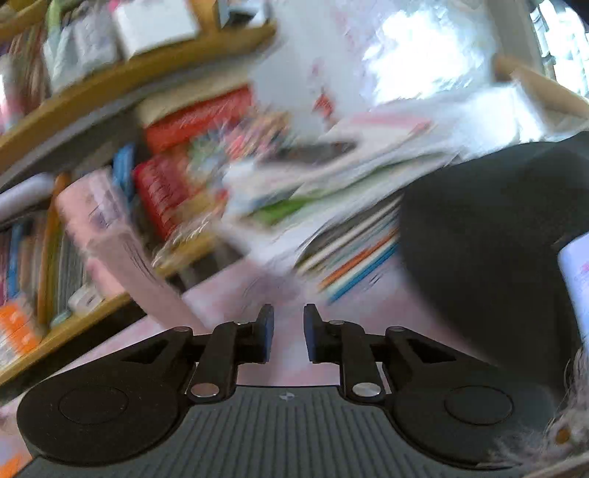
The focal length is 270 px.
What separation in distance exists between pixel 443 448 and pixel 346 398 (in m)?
0.03

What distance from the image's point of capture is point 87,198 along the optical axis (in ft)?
0.95

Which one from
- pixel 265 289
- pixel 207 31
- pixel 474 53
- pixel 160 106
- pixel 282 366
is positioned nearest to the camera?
pixel 282 366

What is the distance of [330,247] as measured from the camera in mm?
236

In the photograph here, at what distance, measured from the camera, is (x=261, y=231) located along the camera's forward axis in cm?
21.4

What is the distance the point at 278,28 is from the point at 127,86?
10.71 inches

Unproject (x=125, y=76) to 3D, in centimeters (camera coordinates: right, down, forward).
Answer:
(-23.0, -24.2, 28.9)

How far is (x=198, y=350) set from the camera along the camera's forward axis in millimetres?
82

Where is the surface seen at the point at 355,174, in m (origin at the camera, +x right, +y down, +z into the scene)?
(0.060, -0.061, 0.227)

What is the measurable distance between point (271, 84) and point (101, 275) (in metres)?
0.41

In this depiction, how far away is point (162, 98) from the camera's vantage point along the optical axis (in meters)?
0.37

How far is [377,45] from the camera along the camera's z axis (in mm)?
800

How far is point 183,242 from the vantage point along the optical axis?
0.39 meters

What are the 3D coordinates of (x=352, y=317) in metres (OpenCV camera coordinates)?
(0.050, 0.054, 0.196)

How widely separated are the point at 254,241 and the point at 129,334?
0.23 metres

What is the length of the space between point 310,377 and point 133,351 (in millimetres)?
124

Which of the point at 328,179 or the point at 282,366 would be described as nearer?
the point at 282,366

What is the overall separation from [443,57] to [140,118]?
146.5 centimetres

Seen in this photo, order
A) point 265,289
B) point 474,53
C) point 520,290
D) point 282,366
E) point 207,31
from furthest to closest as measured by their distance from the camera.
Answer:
point 474,53, point 207,31, point 265,289, point 282,366, point 520,290

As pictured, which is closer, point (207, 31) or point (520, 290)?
point (520, 290)

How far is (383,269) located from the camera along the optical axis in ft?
0.75

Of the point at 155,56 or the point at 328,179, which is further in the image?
the point at 155,56

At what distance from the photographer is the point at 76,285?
1.152 feet
